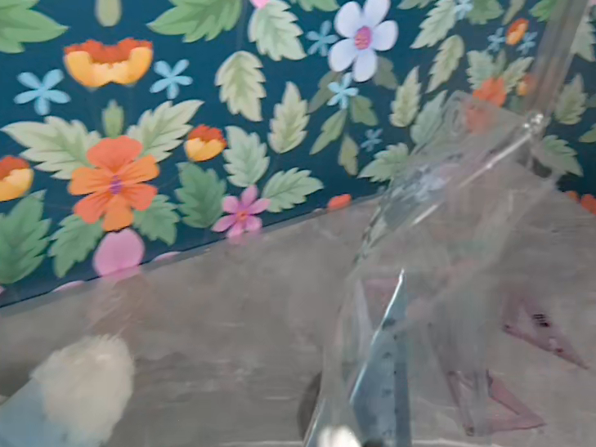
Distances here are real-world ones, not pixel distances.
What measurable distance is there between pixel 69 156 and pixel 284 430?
0.25m

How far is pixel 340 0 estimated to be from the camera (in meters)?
0.50

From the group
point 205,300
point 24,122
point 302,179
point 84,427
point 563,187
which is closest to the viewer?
point 84,427

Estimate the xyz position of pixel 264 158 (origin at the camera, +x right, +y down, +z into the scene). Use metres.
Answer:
(-0.031, -0.063, 0.555)

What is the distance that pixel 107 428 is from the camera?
0.30 meters

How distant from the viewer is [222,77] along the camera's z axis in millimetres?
482

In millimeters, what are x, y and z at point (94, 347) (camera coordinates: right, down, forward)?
(-98, 55, 295)

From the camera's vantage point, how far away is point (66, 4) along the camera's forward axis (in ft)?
1.27

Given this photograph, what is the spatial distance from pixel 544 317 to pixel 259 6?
39.0 cm

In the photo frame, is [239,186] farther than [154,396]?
Yes

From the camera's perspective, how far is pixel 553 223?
669 millimetres

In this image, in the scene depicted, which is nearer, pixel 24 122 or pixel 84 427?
pixel 84 427

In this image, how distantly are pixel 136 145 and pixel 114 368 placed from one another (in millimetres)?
226

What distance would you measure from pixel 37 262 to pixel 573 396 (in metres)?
0.46

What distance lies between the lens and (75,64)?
1.358 feet

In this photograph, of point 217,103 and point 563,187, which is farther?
point 563,187

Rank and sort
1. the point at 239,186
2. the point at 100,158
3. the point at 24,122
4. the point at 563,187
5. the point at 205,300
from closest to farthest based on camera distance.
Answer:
the point at 24,122
the point at 100,158
the point at 205,300
the point at 239,186
the point at 563,187

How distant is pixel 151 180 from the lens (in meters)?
0.50

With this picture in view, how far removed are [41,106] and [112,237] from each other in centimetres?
13.0

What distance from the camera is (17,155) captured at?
0.43 m

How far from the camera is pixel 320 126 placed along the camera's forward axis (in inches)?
22.63

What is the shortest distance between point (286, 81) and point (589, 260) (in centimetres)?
40.6

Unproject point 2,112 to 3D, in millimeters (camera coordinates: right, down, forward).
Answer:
(-203, -75, 407)
